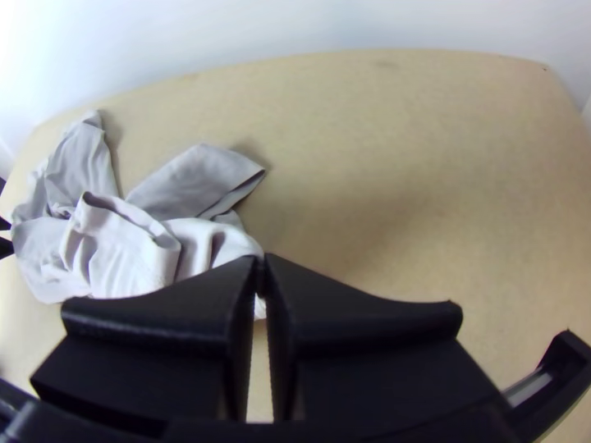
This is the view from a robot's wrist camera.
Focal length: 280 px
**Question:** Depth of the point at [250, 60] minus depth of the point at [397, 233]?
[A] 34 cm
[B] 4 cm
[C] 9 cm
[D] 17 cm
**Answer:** [D]

